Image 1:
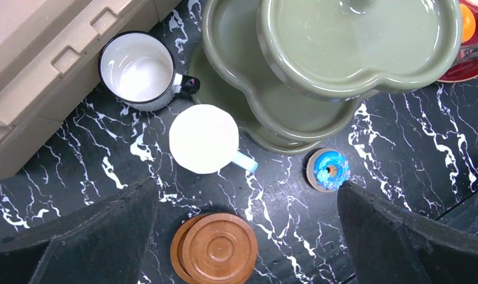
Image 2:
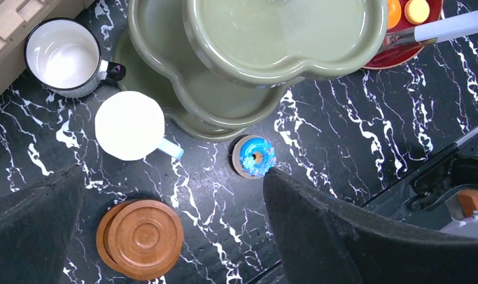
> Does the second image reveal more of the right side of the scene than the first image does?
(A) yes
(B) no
(A)
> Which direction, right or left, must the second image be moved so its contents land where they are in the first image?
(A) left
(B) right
(B)
